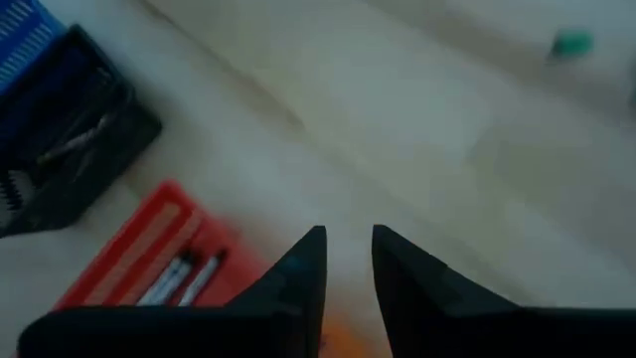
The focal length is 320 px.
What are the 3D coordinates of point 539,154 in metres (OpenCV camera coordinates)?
(0.134, -0.016, 0.198)

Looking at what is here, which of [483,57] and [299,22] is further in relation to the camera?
[299,22]

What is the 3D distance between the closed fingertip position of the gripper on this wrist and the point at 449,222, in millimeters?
116

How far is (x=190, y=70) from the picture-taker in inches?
11.59

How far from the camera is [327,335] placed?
20.3 cm

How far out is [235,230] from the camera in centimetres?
24.0

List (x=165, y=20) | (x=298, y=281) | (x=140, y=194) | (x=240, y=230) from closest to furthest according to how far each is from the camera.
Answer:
1. (x=298, y=281)
2. (x=240, y=230)
3. (x=140, y=194)
4. (x=165, y=20)

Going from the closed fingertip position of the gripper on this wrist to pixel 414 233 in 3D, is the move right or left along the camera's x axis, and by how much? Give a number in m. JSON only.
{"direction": "right", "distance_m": 0.049}

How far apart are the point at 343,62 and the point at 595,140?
173 mm

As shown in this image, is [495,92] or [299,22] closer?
[495,92]

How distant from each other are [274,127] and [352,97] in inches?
2.53

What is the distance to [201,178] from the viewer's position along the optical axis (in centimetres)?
26.0

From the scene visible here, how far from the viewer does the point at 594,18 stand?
21.0cm

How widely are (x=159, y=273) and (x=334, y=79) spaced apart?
7.74 inches

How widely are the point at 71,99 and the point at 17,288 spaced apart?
174 mm

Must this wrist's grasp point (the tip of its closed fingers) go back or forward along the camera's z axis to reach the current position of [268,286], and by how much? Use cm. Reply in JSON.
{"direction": "back", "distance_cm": 4.5}

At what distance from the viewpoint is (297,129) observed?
248 millimetres

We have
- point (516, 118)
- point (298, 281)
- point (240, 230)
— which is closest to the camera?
point (298, 281)

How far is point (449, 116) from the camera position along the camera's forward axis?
219 mm

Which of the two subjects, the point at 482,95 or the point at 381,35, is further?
the point at 381,35

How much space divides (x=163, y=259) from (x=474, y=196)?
0.711 feet

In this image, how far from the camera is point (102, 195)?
0.284 m

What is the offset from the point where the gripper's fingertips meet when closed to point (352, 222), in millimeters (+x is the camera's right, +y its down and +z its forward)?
(10, 10, 109)

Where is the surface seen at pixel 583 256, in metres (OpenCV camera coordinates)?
(0.146, 0.042, 0.178)

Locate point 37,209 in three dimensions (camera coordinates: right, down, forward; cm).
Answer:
(-20.9, 2.2, 23.6)

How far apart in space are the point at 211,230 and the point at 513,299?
203 millimetres

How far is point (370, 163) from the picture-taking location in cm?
22.5
